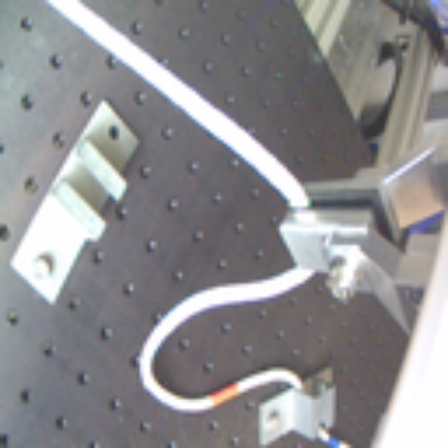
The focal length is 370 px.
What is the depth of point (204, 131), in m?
0.251
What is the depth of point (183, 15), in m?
0.241
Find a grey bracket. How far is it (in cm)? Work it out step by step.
Pixel: (64, 208)
Edge pixels: (51, 186), (99, 215)
Size in pixels = √((99 − 51)² + (215 − 186)²) = 56 px
Physical size ≈ 2.6 cm
Depth = focal length × physical size / size in pixels = 370 × 2.6 / 56 = 17.2 cm
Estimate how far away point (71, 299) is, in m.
0.200
